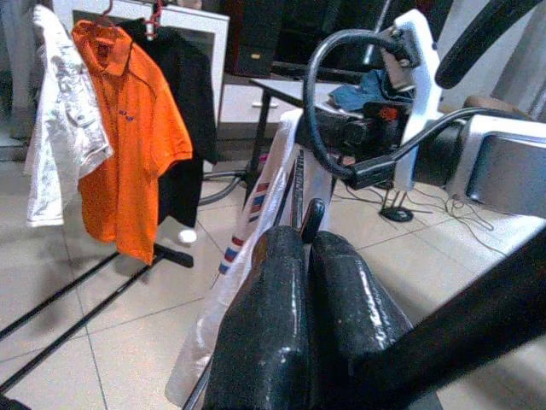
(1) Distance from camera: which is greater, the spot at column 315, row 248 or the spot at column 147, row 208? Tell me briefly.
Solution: The spot at column 147, row 208.
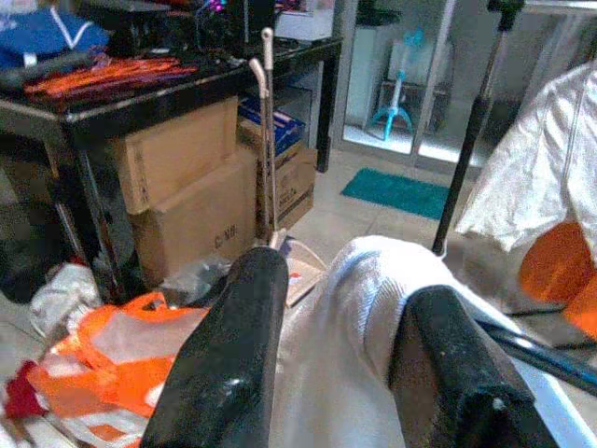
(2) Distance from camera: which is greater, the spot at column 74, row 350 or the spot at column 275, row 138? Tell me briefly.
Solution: The spot at column 275, row 138.
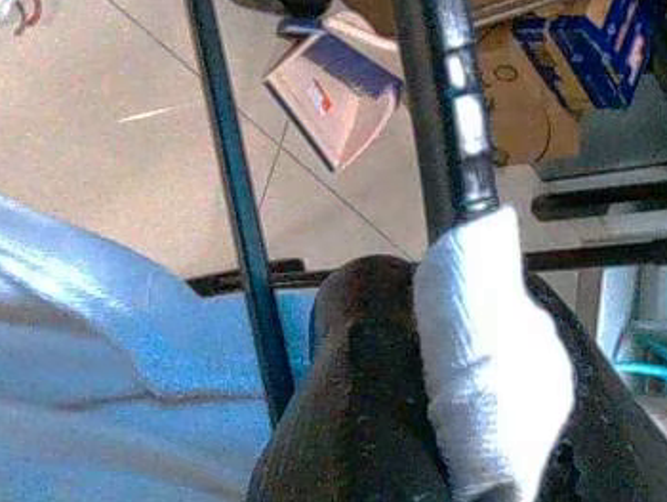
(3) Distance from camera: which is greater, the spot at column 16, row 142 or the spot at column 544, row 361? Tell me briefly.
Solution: The spot at column 16, row 142.
